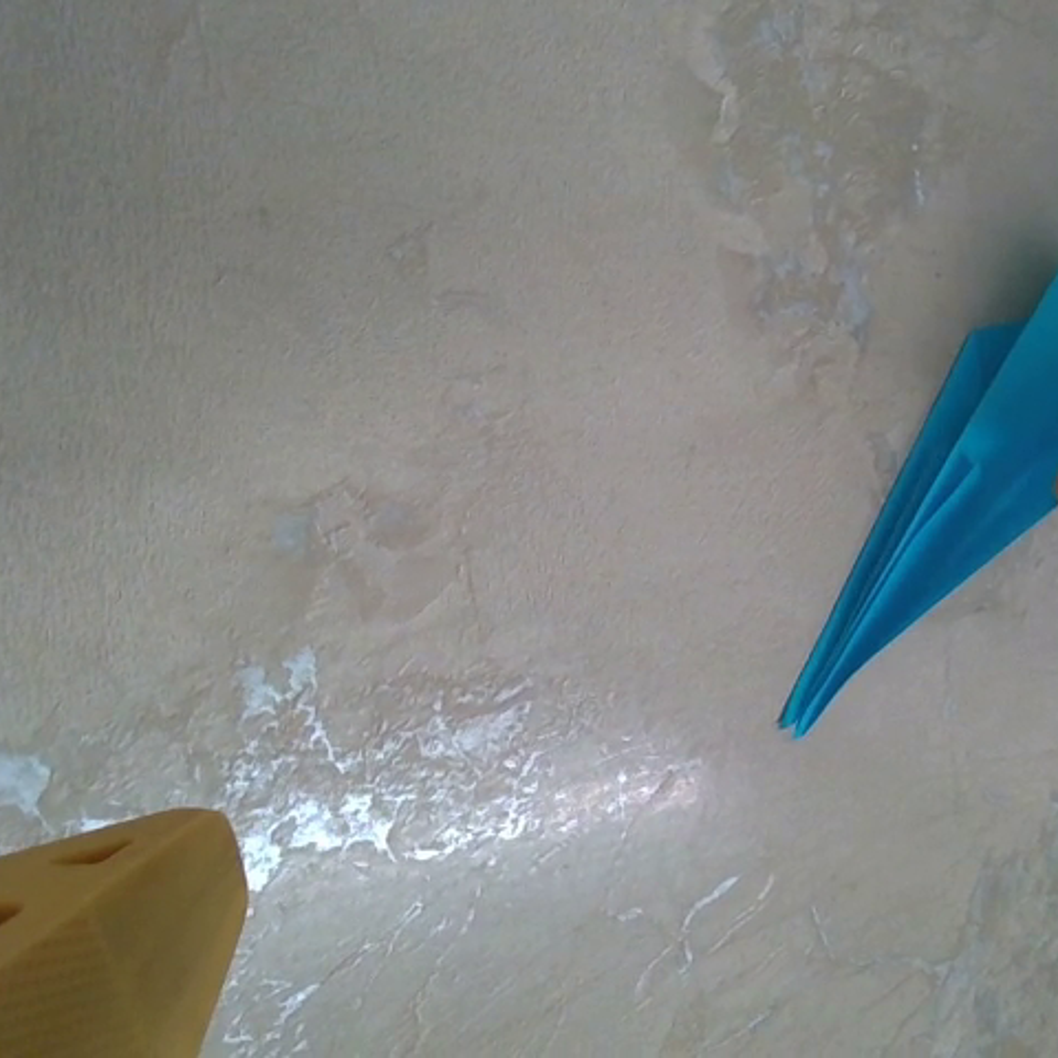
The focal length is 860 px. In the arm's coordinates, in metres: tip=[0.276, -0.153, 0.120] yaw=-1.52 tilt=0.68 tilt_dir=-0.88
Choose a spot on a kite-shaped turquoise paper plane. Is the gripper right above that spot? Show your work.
Kite-shaped turquoise paper plane: pixel (1028, 386)
Spot straight below the gripper: (389, 655)
Gap right in the image: about 0.198 m
Gap up in the image: about 0.065 m
Image right, in the arm's axes = (cos(yaw), sin(yaw)) = (cos(-1.52), sin(-1.52)) = (0.051, -0.999)
Image up, in the arm's axes = (-sin(yaw), cos(yaw)) = (0.999, 0.051)
Move = gap right * image right + gap up * image up = 0.198 * (0.051, -0.999) + 0.065 * (0.999, 0.051) = (0.075, -0.194) m
Goal = tip + move = (0.276, -0.153) + (0.075, -0.194) = (0.351, -0.347) m
Length of the move = sqrt(0.075^2 + (-0.194)^2) = 0.208 m
Lined up (within 0.02 m)? 0.208 >= 0.02, so no
